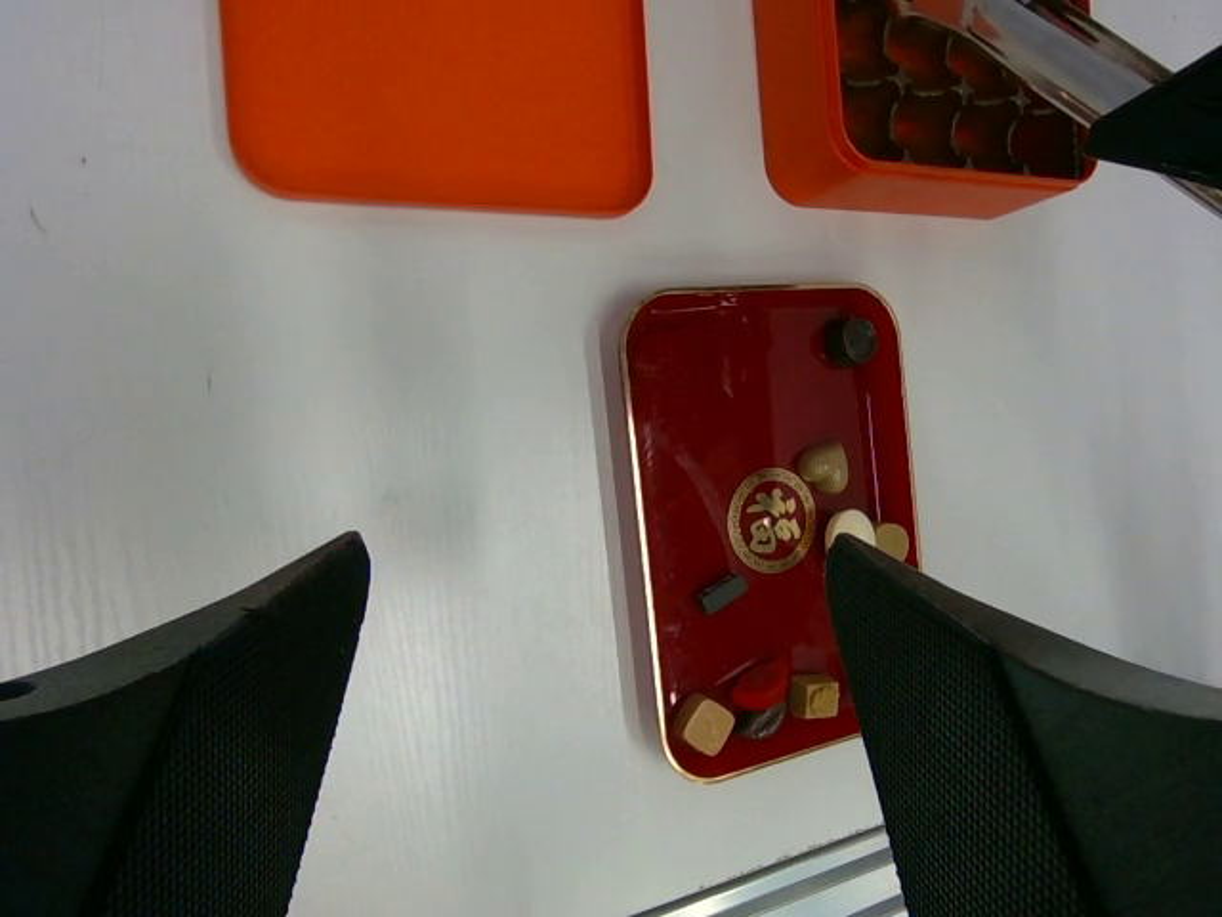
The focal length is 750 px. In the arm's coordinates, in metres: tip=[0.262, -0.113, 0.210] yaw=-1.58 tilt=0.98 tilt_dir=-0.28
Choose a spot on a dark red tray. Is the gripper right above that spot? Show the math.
Dark red tray: at (732, 386)
Spot straight below the gripper: (433, 526)
Offset right in the picture ≈ 0.149 m
Offset up in the picture ≈ 0.070 m
Picture right, in the arm's axes = (cos(yaw), sin(yaw)) = (cos(-1.58), sin(-1.58)) = (-0.009, -1.000)
Picture up, in the arm's axes = (-sin(yaw), cos(yaw)) = (1.000, -0.009)
Move = offset right × picture right + offset up × picture up = 0.149 × (-0.009, -1.000) + 0.070 × (1.000, -0.009) = (0.069, -0.150) m
New position = tip + move = (0.262, -0.113) + (0.069, -0.150) = (0.331, -0.263) m
Distance to move = √(0.069² + (-0.150)²) = 0.165 m
Lined up (within 0.02 m)? 0.165 ≥ 0.02, so no
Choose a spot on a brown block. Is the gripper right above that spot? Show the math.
Brown block: at (812, 692)
Spot straight below the gripper: (433, 526)
Offset right in the picture ≈ 0.194 m
Offset up in the picture ≈ -0.087 m
Picture right, in the arm's axes = (cos(yaw), sin(yaw)) = (cos(-1.58), sin(-1.58)) = (-0.009, -1.000)
Picture up, in the arm's axes = (-sin(yaw), cos(yaw)) = (1.000, -0.009)
Move = offset right × picture right + offset up × picture up = 0.194 × (-0.009, -1.000) + (-0.087) × (1.000, -0.009) = (-0.089, -0.193) m
New position = tip + move = (0.262, -0.113) + (-0.089, -0.193) = (0.173, -0.306) m
Distance to move = √((-0.089)² + (-0.193)²) = 0.213 m
Lined up (within 0.02 m)? 0.213 ≥ 0.02, so no
